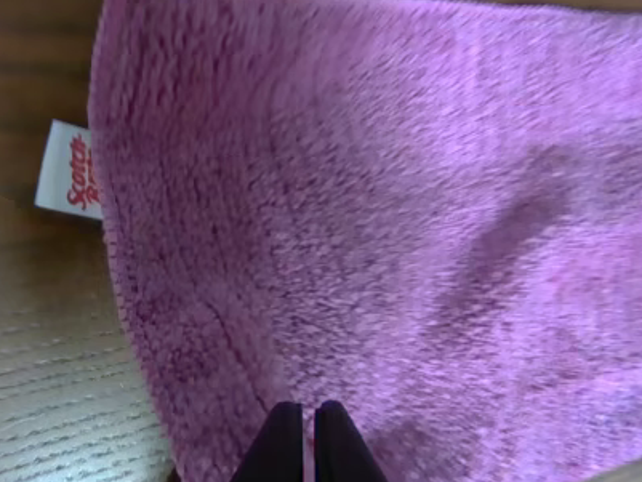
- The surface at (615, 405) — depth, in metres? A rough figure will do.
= 0.20
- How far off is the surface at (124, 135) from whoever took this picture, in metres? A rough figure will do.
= 0.12
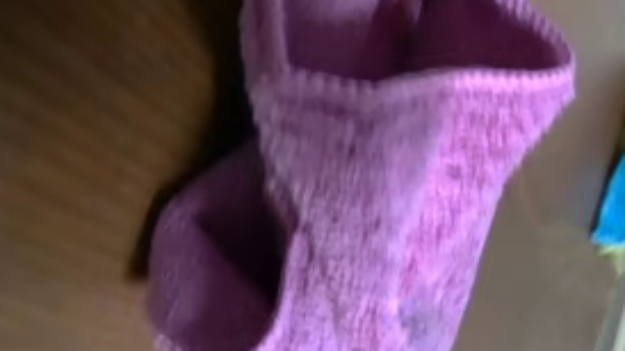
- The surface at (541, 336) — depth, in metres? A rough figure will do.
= 0.58
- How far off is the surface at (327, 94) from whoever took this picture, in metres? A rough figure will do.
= 0.13
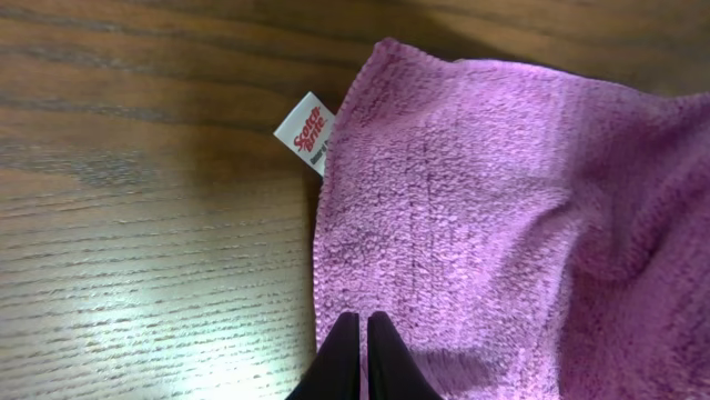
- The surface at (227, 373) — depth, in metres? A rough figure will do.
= 0.14
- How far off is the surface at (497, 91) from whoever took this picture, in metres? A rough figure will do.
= 0.15
